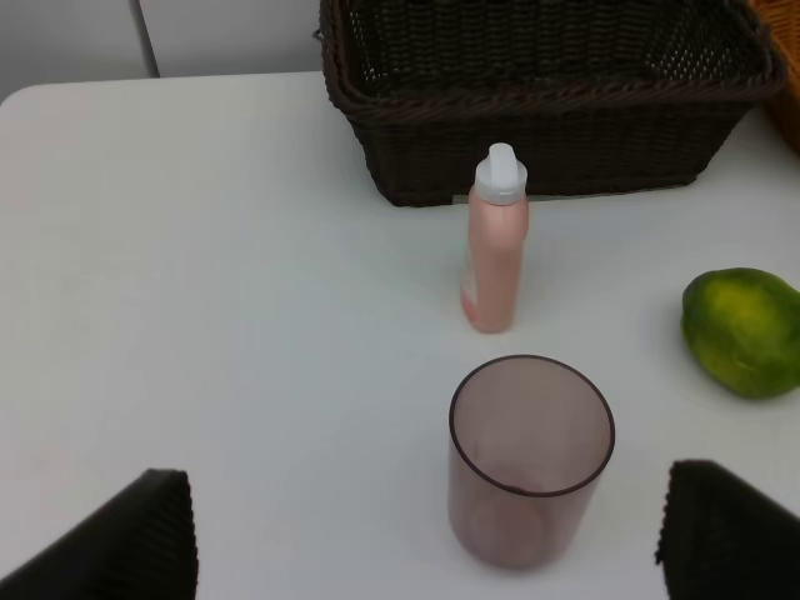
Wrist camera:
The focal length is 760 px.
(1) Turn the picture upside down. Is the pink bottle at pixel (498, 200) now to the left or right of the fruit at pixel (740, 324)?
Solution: Right
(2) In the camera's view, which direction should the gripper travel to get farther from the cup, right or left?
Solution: Left
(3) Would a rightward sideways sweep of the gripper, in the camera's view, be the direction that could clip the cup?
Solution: Yes
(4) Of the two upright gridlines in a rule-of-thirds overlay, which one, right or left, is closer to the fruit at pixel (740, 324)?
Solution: Right
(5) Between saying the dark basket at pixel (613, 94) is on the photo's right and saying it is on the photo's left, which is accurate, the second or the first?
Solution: The first
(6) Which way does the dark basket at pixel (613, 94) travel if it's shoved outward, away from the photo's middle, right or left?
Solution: Right
